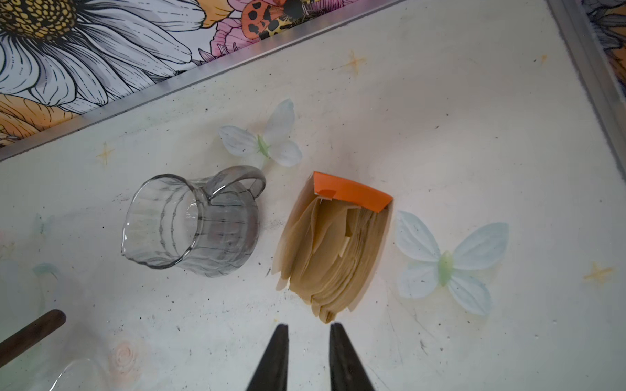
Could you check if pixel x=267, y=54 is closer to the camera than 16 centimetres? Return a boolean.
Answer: False
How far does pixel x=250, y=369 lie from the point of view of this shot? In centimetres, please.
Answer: 25.3 centimetres, roughly.
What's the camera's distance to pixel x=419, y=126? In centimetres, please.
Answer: 26.3 centimetres or so.
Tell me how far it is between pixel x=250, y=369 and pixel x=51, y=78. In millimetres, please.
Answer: Roughly 452 millimetres in a straight line.
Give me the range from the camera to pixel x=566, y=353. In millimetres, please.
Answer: I'd estimate 205 millimetres.
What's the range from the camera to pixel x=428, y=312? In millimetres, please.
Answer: I'd say 230 millimetres.
